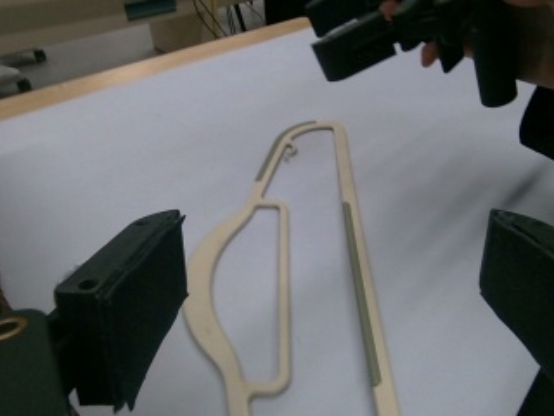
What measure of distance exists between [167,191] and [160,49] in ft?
6.57

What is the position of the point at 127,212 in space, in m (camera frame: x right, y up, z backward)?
(-0.120, -0.003, -0.308)

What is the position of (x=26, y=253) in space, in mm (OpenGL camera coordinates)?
(-179, -33, -277)

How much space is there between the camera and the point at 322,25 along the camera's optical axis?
0.888ft

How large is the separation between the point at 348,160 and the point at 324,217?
0.266ft

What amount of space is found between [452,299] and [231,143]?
246mm

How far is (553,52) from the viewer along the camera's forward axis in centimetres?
23.3

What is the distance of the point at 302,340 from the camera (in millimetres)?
228

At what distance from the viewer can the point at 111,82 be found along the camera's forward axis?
0.51 meters

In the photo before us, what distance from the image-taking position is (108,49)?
2.04m

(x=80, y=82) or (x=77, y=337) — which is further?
(x=80, y=82)

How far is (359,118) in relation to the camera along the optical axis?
1.370ft

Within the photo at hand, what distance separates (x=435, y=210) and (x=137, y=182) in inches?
10.15

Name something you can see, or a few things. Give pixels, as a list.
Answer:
- cream hanger [274,260]

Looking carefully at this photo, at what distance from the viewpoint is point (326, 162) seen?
360 millimetres

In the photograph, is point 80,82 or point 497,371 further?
point 80,82

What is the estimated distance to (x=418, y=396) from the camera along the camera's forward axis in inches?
8.01

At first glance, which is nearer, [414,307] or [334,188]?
[414,307]
